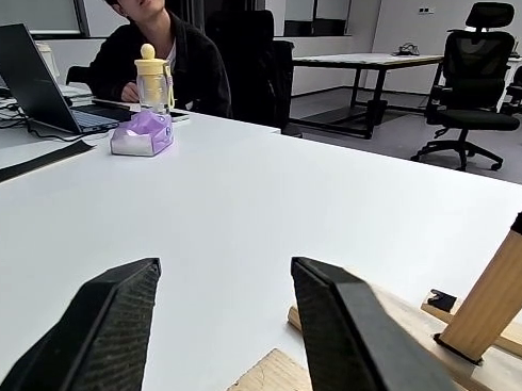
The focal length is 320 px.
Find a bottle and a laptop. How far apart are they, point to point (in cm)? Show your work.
Bottle: pixel (155, 79), depth ≈ 79.4 cm
Laptop: pixel (41, 85), depth ≈ 75.2 cm
Offset in the image plane ≈ 25.9 cm
Depth offset = 79.4 − 75.2 = 4.2 cm
Straight-line distance = √(offset in the image plane² + depth offset²) = √(25.9² + 4.2²) = 26.2 cm
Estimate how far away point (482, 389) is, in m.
0.198
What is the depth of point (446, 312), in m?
0.264
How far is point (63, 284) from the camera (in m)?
0.312
